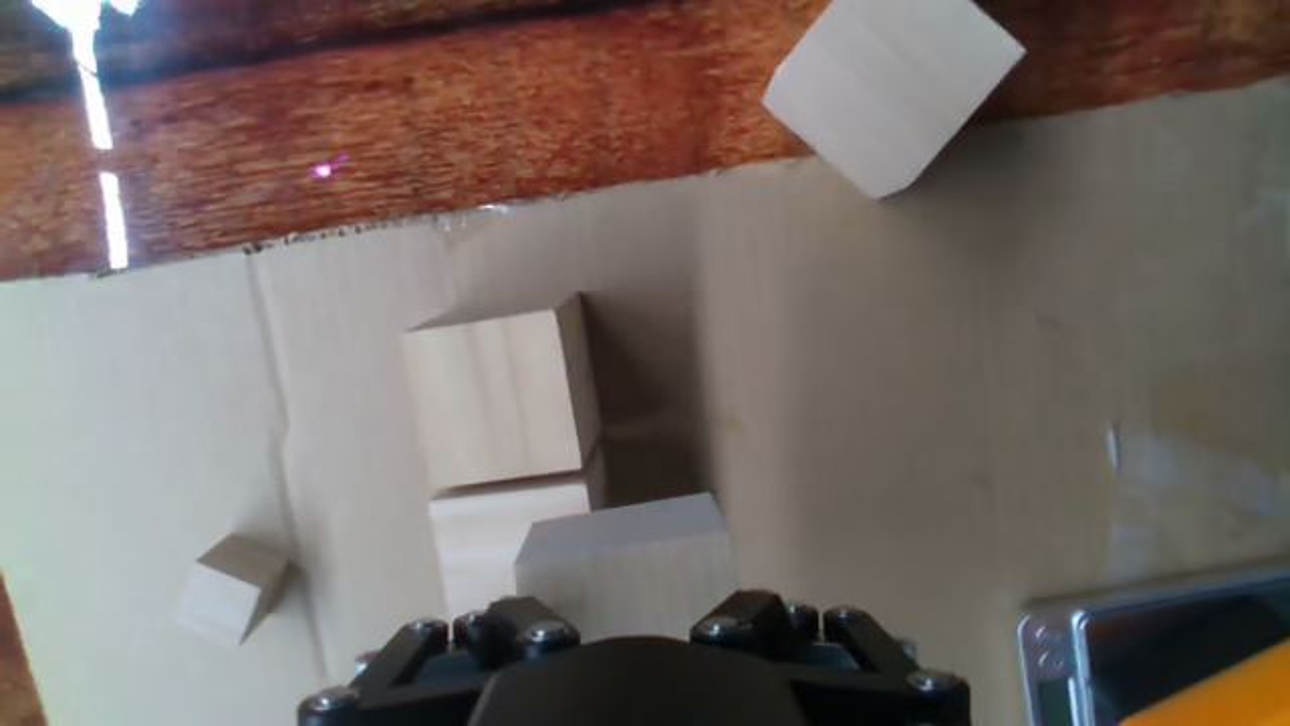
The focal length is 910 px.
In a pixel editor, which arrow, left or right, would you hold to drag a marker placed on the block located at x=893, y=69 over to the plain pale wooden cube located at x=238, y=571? left
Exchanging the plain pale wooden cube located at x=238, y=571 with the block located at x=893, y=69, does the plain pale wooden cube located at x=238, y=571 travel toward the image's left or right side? right
